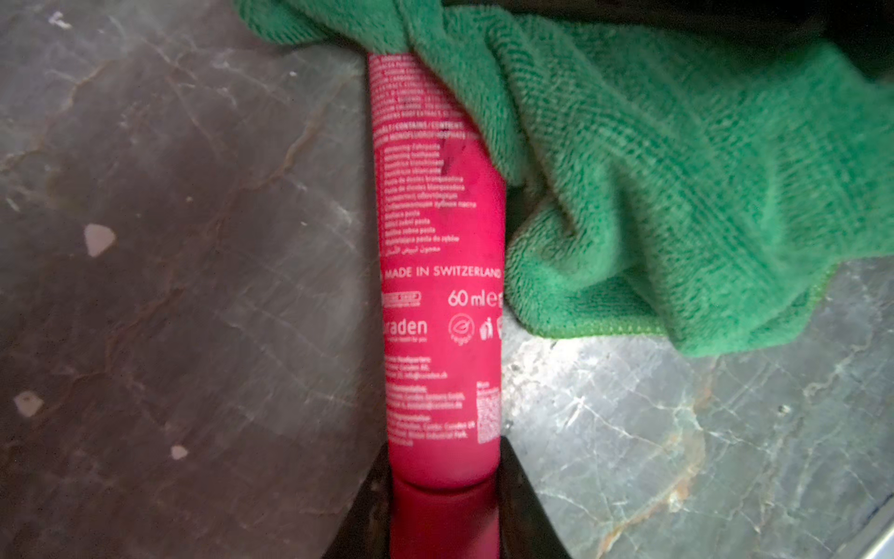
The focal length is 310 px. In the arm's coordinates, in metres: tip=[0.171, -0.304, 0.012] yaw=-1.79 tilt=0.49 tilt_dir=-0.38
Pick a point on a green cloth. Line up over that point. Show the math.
Green cloth: at (696, 160)
Spot straight below the gripper: (444, 454)
Offset right in the picture ≈ 0.051 m
Offset up in the picture ≈ 0.073 m
Picture right, in the arm's axes = (cos(yaw), sin(yaw)) = (cos(-1.79), sin(-1.79)) = (-0.217, -0.976)
Picture up, in the arm's axes = (-sin(yaw), cos(yaw)) = (0.976, -0.217)
Move = offset right × picture right + offset up × picture up = 0.051 × (-0.217, -0.976) + 0.073 × (0.976, -0.217) = (0.060, -0.066) m
Goal = tip + move = (0.171, -0.304) + (0.060, -0.066) = (0.231, -0.370) m
Length of the move = √(0.060² + (-0.066)²) = 0.089 m
Lined up before moving (within 0.02 m)? 0.089 ≥ 0.02, so no
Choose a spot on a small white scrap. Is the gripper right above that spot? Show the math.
Small white scrap: at (100, 237)
Spot straight below the gripper: (444, 454)
Offset right in the picture ≈ -0.101 m
Offset up in the picture ≈ 0.062 m
Picture right, in the arm's axes = (cos(yaw), sin(yaw)) = (cos(-1.79), sin(-1.79)) = (-0.217, -0.976)
Picture up, in the arm's axes = (-sin(yaw), cos(yaw)) = (0.976, -0.217)
Move = offset right × picture right + offset up × picture up = -0.101 × (-0.217, -0.976) + 0.062 × (0.976, -0.217) = (0.082, 0.085) m
Goal = tip + move = (0.171, -0.304) + (0.082, 0.085) = (0.253, -0.219) m
Length of the move = √(0.082² + 0.085²) = 0.118 m
Lined up (within 0.02 m)? 0.118 ≥ 0.02, so no
